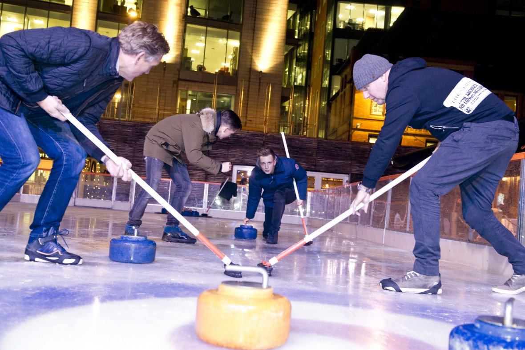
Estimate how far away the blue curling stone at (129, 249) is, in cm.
311.1
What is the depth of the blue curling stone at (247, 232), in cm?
644.5
